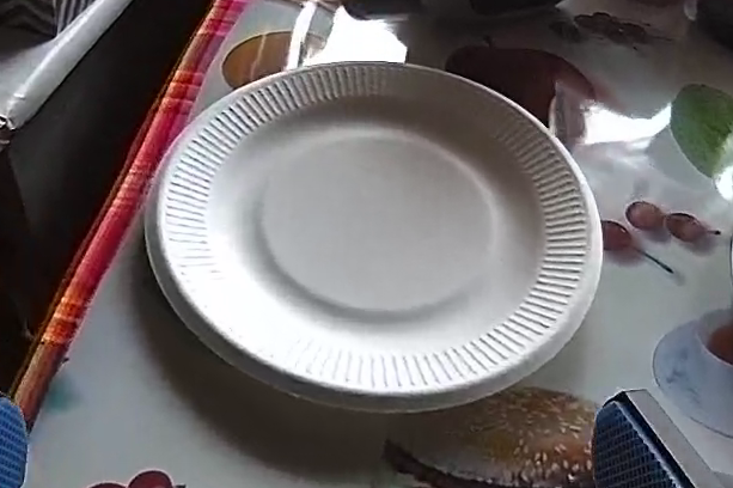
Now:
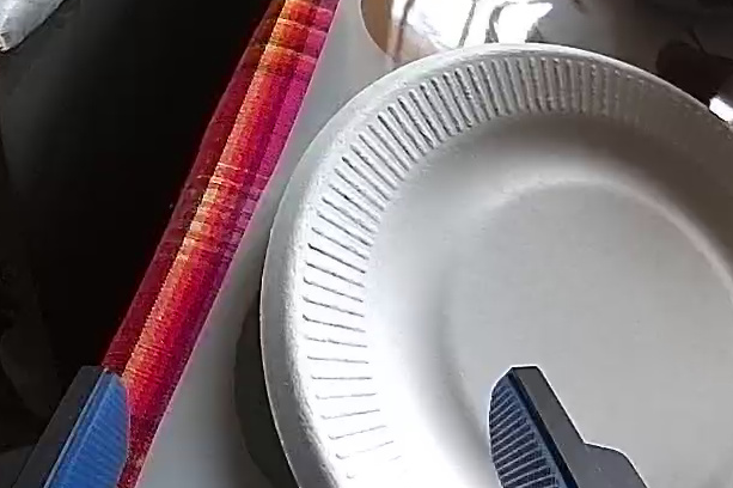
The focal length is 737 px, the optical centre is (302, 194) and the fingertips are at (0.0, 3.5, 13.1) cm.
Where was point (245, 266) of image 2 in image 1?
[146, 211]
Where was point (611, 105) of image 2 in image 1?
[379, 87]
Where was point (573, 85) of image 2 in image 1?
[350, 80]
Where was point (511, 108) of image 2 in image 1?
[305, 100]
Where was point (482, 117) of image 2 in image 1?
[285, 108]
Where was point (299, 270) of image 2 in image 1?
[163, 198]
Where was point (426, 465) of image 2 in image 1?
[244, 290]
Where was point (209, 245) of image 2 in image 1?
[126, 203]
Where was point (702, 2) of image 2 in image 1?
[482, 13]
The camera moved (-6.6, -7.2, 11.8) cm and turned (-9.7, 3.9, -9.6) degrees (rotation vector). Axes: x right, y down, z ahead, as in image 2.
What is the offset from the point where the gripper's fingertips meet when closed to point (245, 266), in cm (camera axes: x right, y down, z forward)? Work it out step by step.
Match in image 1: (146, 211)
Lens distortion: small
With the camera's turn undone = (146, 211) rotated by (9.7, -3.9, 9.6) degrees = (100, 54)
Disparity in y = 54 - 266 = -212 px
Pixels from centre = 54 - 194 = -140 px
Depth = (focal length × move down - pixels from centre × move ahead) / disparity = (737 × (-7.2) - (-140) × 11.8) / (-212) = (-5306.4 - (-1652)) / (-212) = -3654.4 / (-212) = 17.2 cm
Right of the camera = (x - centre x) × depth / focal length = (245 - 302) × 17.2 / 737 = -1.3 cm
Down from the camera = (y - centre y) × depth / focal length = (266 - 194) × 17.2 / 737 = 1.7 cm
From the fingertips = (right, down, depth) - fingertips = (-1.3, 1.7, 17.2) - (0.0, 3.5, 13.1) = (-1.3, -1.8, 4.1) cm
Between the fingers? no
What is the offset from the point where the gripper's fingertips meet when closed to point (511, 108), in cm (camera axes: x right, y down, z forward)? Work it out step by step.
Match in image 1: (305, 100)
Lens distortion: small
With the camera's turn undone = (305, 100) rotated by (9.7, -3.9, 9.6) degrees = (281, -33)
Disparity in x = 281 - 511 = -230 px
Pixels from centre = 281 - 302 = -21 px
Depth = (focal length × move right - pixels from centre × move ahead) / disparity = (737 × (-6.6) - (-21) × 11.8) / (-230) = (-4864.2 - (-247.8)) / (-230) = -4616.4 / (-230) = 20.1 cm
Right of the camera = (x - centre x) × depth / focal length = (511 - 302) × 20.1 / 737 = 5.7 cm
Down from the camera = (y - centre y) × depth / focal length = (108 - 194) × 20.1 / 737 = -2.3 cm
From the fingertips = (right, down, depth) - fingertips = (5.7, -2.3, 20.1) - (0.0, 3.5, 13.1) = (5.7, -5.8, 7.0) cm
Between the fingers? no
